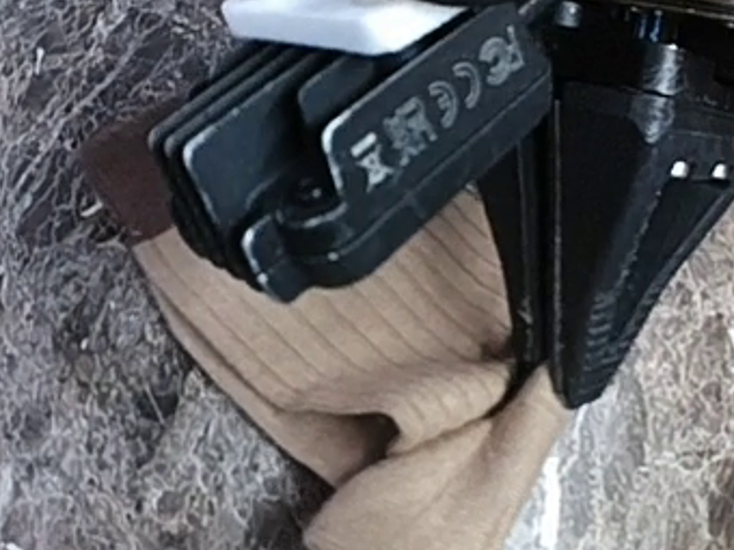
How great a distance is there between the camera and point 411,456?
15.9 cm

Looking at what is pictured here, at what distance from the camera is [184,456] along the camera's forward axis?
0.541 ft

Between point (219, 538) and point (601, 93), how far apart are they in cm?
12.4

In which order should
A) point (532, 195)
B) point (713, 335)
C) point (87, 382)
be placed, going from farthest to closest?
point (713, 335) → point (87, 382) → point (532, 195)

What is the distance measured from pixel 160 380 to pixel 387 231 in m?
0.099

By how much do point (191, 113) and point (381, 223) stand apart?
0.027m

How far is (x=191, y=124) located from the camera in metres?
0.085

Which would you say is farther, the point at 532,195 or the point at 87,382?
the point at 87,382

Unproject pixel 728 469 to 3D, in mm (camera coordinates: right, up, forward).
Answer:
(109, -59, 200)

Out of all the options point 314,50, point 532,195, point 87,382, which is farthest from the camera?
point 87,382

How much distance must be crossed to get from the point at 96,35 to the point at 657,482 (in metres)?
0.204

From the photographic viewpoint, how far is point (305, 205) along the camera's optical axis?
0.085 meters

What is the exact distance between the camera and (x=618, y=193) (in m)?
0.126

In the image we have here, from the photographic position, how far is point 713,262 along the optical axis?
0.225 m

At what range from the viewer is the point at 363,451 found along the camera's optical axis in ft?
0.568

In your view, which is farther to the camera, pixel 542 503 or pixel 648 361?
pixel 648 361

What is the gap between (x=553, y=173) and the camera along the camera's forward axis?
136 millimetres

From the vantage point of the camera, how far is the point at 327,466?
17.1 centimetres

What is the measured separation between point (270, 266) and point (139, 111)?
12.3cm

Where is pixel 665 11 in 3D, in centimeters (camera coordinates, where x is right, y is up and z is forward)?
(5.0, 4.5, 11.4)

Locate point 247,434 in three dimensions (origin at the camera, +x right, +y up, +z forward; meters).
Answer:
(-0.028, -0.037, 0.170)

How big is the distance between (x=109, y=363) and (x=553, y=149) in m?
0.111

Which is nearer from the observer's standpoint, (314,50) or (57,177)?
(314,50)
